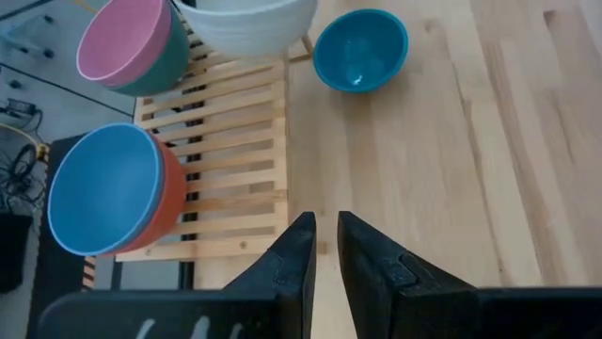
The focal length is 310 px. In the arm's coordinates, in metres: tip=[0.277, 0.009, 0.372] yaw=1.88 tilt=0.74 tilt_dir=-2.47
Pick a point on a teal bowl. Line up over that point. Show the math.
Teal bowl: at (157, 80)
Where the gripper would land: (391, 265)
Offset right in the picture ≈ -0.269 m
Offset up in the picture ≈ 0.232 m
Picture right, in the arm's axes = (cos(yaw), sin(yaw)) = (cos(1.88), sin(1.88)) = (-0.304, 0.953)
Picture up, in the arm's axes = (-sin(yaw), cos(yaw)) = (-0.953, -0.304)
Move = offset right · picture right + offset up · picture up = -0.269 · (-0.304, 0.953) + 0.232 · (-0.953, -0.304) = (-0.139, -0.327) m
Target = tip + move = (0.277, 0.009) + (-0.139, -0.327) = (0.138, -0.318) m
Distance to move = √((-0.139)² + (-0.327)²) = 0.355 m
Lined up before the move (within 0.02 m)? 0.355 ≥ 0.02, so no
